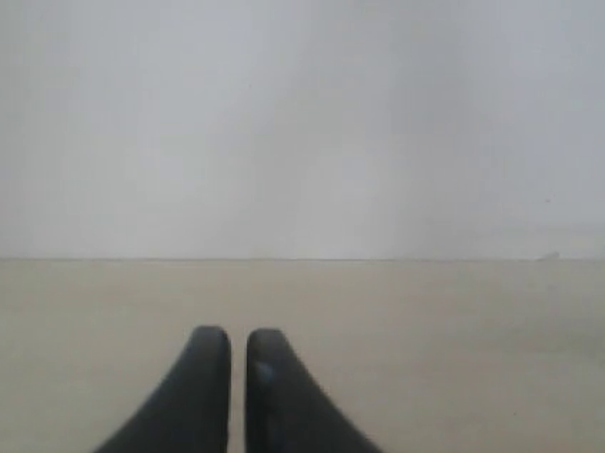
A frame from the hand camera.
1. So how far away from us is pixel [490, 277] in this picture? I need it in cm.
I'd say 71.5cm.
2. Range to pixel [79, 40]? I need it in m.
The depth is 0.601m.
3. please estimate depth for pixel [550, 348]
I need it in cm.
57.4cm or so.
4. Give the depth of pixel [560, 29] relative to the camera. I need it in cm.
Close to 65.4cm.
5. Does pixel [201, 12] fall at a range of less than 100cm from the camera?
yep
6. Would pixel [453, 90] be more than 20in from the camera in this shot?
yep
